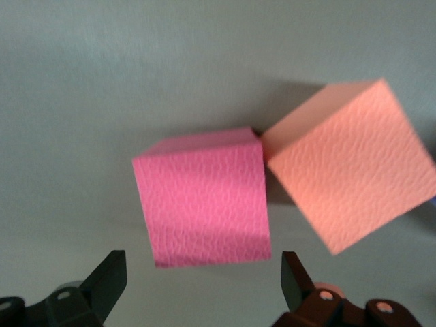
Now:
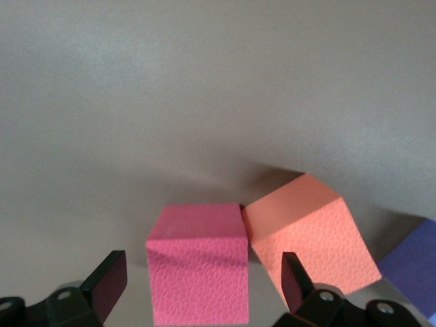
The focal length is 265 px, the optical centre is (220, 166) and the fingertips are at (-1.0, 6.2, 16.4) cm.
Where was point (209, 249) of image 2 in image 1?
[214, 164]
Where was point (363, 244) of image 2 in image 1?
[418, 142]
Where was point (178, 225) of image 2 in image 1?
[174, 146]
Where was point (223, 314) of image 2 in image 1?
[237, 249]
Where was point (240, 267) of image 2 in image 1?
[255, 184]
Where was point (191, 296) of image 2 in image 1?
[195, 228]
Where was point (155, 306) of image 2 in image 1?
[154, 243]
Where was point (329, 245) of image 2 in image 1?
[370, 150]
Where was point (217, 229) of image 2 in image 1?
[223, 141]
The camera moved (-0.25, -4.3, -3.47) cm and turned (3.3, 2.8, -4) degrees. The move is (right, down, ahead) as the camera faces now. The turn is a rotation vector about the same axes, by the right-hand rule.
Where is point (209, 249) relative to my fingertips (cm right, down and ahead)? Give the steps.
Same point in image 1: (214, 164)
Lens distortion: small
With the camera's turn undone = (214, 164) rotated by (-3.3, -2.8, 4) degrees = (201, 178)
Disparity in y = 178 - 249 = -71 px
Pixels from centre = 178 - 166 = 12 px
Depth = (focal length × move down - pixels from centre × move ahead) / disparity = (265 × (-4.3) - 12 × (-3.47)) / (-71) = (-1139.5 - (-41.64)) / (-71) = -1097.86 / (-71) = 15.5 cm
Right of the camera = (x - centre x) × depth / focal length = (209 - 220) × 15.5 / 265 = -0.6 cm
Down from the camera = (y - centre y) × depth / focal length = (249 - 166) × 15.5 / 265 = 4.9 cm
Offset = (right, down, depth) - fingertips = (-0.6, 4.9, 15.5) - (-1.0, 6.2, 16.4) = (0.4, -1.3, -0.9) cm
Between the fingers? maybe
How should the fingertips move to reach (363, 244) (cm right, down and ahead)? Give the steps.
Same point in image 1: (418, 142)
Lens distortion: small
With the camera's turn undone = (418, 142) rotated by (-3.3, -2.8, 4) degrees = (399, 171)
Disparity in y = 171 - 244 = -73 px
Pixels from centre = 171 - 166 = 5 px
Depth = (focal length × move down - pixels from centre × move ahead) / disparity = (265 × (-4.3) - 5 × (-3.47)) / (-73) = (-1139.5 - (-17.35)) / (-73) = -1122.15 / (-73) = 15.4 cm
Right of the camera = (x - centre x) × depth / focal length = (363 - 220) × 15.4 / 265 = 8.3 cm
Down from the camera = (y - centre y) × depth / focal length = (244 - 166) × 15.4 / 265 = 4.5 cm
Offset = (right, down, depth) - fingertips = (8.3, 4.5, 15.4) - (-1.0, 6.2, 16.4) = (9.3, -1.7, -1.0) cm
Between the fingers? no
